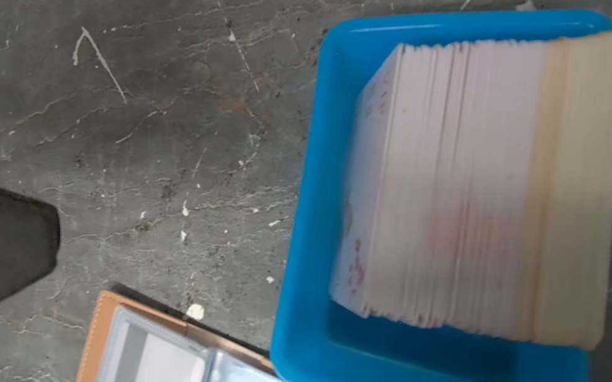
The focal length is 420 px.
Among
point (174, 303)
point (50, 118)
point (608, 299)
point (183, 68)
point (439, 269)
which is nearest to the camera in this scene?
point (439, 269)

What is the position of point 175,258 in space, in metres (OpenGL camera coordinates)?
(-0.072, -0.035, -0.220)

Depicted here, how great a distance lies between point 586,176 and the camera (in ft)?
0.422

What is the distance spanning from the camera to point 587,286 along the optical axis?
0.407 ft

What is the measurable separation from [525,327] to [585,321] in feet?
0.048

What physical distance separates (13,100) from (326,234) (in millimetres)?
256

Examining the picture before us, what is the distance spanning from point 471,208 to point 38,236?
123 mm

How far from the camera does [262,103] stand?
0.221 m

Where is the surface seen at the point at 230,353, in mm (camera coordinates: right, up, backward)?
(-38, -74, -198)

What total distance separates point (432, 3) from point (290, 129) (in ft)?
0.279

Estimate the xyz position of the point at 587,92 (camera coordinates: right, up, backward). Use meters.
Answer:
(0.080, 0.026, -0.132)

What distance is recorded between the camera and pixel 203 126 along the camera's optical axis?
229mm

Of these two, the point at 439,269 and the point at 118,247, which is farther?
the point at 118,247

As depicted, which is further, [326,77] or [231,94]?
[231,94]

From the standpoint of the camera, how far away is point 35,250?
0.313 ft

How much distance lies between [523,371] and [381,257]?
75 millimetres

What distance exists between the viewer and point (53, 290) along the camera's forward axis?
0.241m

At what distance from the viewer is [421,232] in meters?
0.137

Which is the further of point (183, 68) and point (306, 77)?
point (183, 68)

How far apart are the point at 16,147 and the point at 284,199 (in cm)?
20.4

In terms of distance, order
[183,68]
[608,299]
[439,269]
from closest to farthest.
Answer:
[439,269], [608,299], [183,68]

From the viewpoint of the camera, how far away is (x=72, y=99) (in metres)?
0.263

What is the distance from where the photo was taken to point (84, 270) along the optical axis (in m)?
0.236
